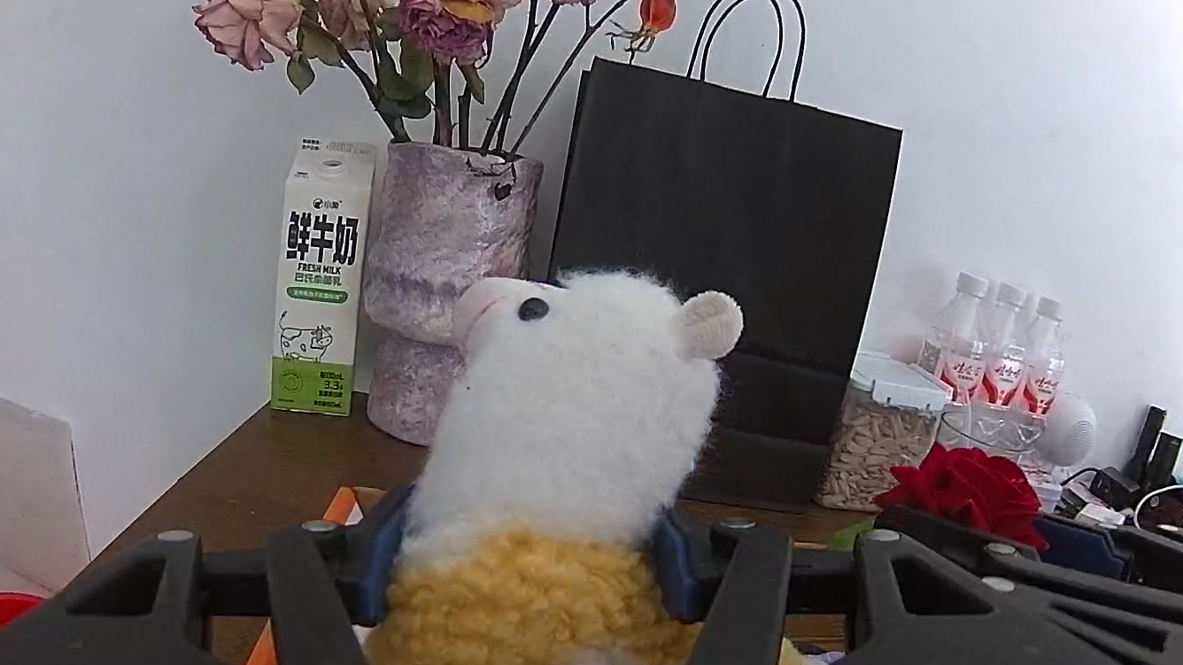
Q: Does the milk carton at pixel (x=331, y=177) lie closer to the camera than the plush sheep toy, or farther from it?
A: farther
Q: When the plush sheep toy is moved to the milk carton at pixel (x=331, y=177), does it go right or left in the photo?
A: left
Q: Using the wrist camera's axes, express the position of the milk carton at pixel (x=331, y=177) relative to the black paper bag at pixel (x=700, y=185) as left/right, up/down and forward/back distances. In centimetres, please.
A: left by 28.6 cm, up by 1.4 cm and forward by 2.8 cm
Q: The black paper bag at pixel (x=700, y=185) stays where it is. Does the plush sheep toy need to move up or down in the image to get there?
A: up
